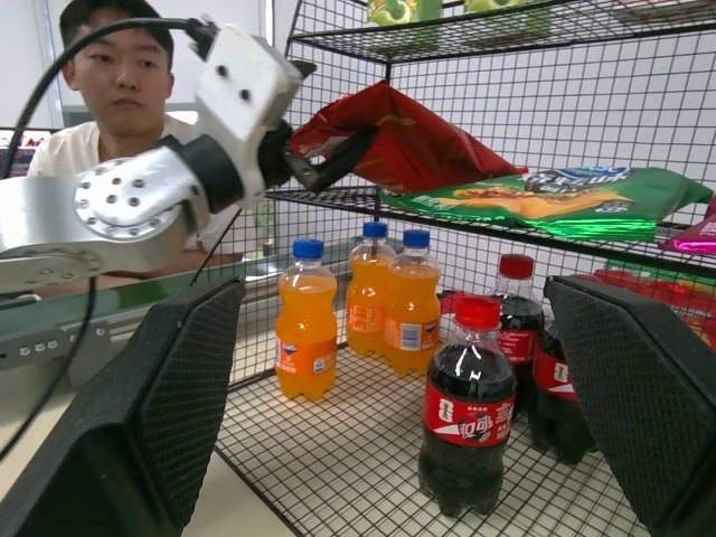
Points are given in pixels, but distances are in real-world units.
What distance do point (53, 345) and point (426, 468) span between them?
0.37m

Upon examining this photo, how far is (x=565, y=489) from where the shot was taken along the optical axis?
0.34 meters

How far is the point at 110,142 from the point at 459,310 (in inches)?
29.57

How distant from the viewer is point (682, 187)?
299 millimetres

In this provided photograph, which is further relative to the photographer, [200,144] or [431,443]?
[431,443]

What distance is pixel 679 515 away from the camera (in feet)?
0.21

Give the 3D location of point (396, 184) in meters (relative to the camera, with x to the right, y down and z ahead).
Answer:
(0.034, -0.066, 0.340)

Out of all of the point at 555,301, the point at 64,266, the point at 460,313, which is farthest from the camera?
the point at 460,313

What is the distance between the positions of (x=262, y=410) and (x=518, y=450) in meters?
0.24

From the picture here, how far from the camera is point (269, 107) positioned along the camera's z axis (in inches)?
9.07

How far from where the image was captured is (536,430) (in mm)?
395

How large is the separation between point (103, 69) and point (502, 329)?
72.0cm

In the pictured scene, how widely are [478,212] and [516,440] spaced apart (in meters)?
0.24

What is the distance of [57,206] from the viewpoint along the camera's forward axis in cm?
22.4

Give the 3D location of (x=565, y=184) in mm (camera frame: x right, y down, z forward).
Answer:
(158, -64, 327)

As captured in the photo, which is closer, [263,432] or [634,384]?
[634,384]

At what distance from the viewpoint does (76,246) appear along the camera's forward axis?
22.4 cm

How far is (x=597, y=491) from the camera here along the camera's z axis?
1.120 feet

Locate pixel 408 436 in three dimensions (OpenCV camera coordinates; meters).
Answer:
(0.051, 0.154, 0.404)

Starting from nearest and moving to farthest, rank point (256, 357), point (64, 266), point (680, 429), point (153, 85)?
point (680, 429)
point (64, 266)
point (256, 357)
point (153, 85)

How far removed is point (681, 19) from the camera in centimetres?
33.6

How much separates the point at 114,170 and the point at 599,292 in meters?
0.24

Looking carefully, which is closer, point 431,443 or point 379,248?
point 431,443
